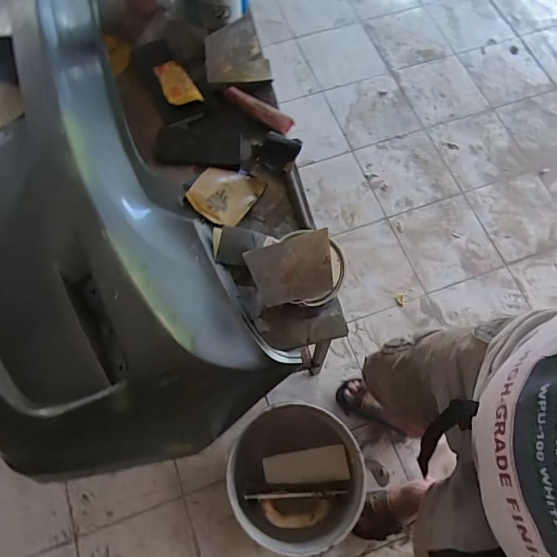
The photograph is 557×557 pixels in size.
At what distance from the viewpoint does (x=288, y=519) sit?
97.5 cm

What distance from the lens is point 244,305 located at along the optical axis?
0.76m

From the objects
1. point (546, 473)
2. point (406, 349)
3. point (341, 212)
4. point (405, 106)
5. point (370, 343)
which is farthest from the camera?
point (405, 106)

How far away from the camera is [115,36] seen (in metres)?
1.01

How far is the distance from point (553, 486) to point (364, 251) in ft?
3.92

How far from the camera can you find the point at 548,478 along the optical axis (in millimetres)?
287

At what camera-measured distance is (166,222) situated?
76.1cm

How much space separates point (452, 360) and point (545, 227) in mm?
1143

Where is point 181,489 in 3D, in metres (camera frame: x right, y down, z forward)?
(-0.261, 0.569, 1.198)

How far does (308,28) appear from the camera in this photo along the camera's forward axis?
5.911 ft

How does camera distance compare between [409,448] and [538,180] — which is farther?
[538,180]

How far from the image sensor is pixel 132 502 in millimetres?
1193

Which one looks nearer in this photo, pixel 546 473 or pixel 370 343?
pixel 546 473

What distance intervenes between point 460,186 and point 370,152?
338mm

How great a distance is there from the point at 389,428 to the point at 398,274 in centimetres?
47.8

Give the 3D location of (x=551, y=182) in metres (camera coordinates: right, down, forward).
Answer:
(0.957, -0.338, 1.558)

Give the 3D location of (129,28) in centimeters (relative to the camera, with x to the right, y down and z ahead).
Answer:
(-34.0, -57.2, 101.4)

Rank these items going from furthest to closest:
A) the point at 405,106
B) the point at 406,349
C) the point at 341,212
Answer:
the point at 405,106 → the point at 341,212 → the point at 406,349

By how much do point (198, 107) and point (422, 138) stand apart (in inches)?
39.92

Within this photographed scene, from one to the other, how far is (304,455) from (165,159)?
71.7cm

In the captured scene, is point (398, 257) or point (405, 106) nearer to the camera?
point (398, 257)

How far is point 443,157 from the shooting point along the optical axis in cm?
160.1

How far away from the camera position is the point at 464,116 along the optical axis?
5.438 ft
